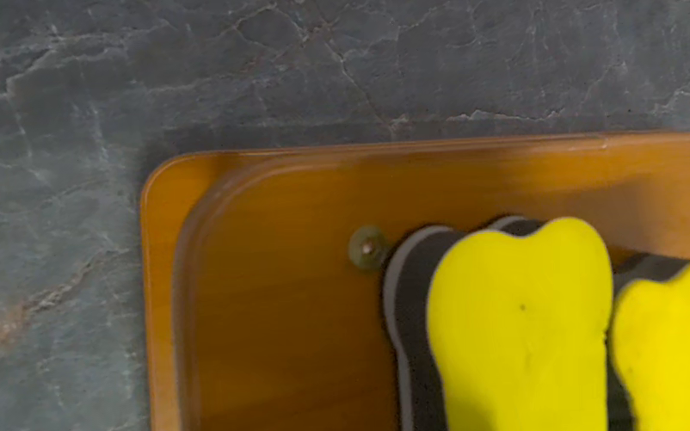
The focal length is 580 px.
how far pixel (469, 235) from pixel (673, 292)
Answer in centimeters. The distance is about 4.8cm.
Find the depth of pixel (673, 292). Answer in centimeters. 10.5cm.
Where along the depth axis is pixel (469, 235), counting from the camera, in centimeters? Roughly 9.0cm.
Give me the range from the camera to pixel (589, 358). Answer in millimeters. Roughly 99mm.
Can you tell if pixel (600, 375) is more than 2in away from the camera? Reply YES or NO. YES
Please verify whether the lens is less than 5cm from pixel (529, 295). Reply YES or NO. NO
